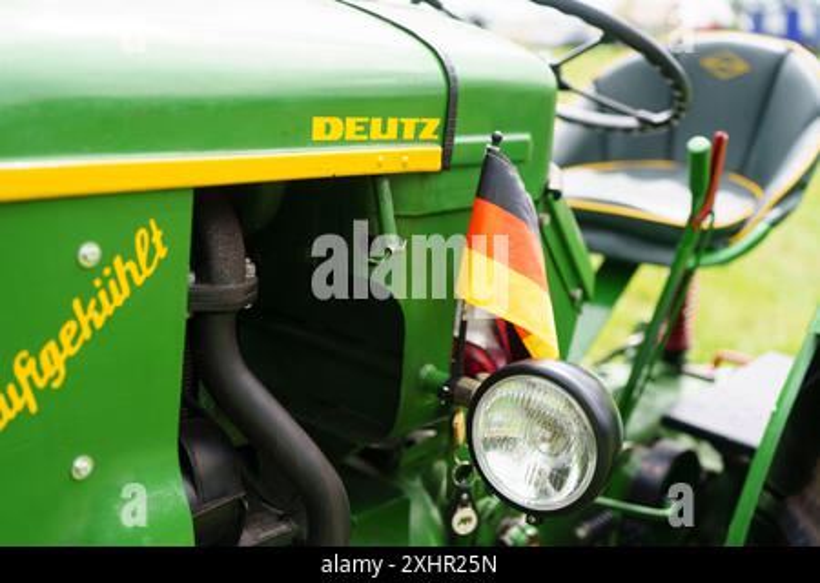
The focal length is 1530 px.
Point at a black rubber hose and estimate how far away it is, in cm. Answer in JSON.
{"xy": [248, 387], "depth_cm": 156.6}
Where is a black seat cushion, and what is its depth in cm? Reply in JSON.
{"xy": [649, 206], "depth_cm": 245.4}
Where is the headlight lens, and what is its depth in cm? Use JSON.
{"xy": [543, 436], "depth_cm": 152.4}
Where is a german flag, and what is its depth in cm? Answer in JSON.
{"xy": [509, 257], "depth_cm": 162.3}
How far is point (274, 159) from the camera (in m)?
1.50
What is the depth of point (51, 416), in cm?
139.9
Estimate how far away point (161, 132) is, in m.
1.41
